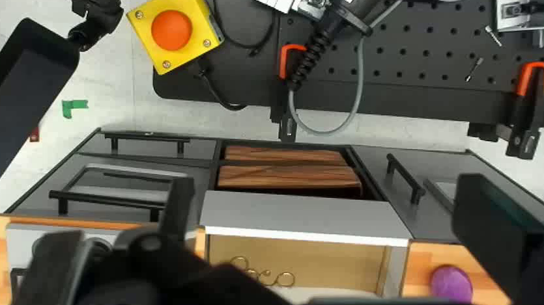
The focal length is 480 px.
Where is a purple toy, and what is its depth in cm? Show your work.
Pixel: (451, 283)
Edge pixels: (430, 281), (472, 286)
Size in the image = √((472 - 430)² + (286 - 281)²) = 42 px
Real size ≈ 6.6 cm
Depth = focal length × real size / size in the image = 480 × 6.6 / 42 = 75.4 cm
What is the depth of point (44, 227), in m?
0.79
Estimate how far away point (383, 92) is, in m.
0.57
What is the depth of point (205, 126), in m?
1.35
